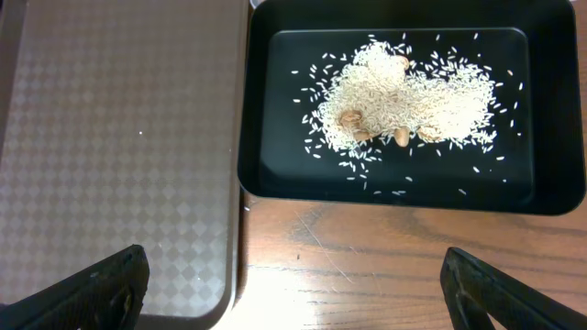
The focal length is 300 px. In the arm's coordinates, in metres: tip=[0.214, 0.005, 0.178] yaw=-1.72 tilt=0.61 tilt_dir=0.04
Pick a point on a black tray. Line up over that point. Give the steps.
Black tray: at (303, 28)
Going straight down, the gripper lands at: (318, 233)
Gap right in the image ≈ -0.013 m
Gap up in the image ≈ 0.207 m
Image right, in the arm's axes = (cos(yaw), sin(yaw)) = (cos(-1.72), sin(-1.72)) = (-0.149, -0.989)
Image up, in the arm's axes = (-sin(yaw), cos(yaw)) = (0.989, -0.149)
Move = gap right · image right + gap up · image up = -0.013 · (-0.149, -0.989) + 0.207 · (0.989, -0.149) = (0.207, -0.018) m
Target = tip + move = (0.214, 0.005) + (0.207, -0.018) = (0.421, -0.013) m
Length of the move = √(0.207² + (-0.018)²) = 0.208 m
Lined up before moving (within 0.02 m)? 0.208 ≥ 0.02, so no
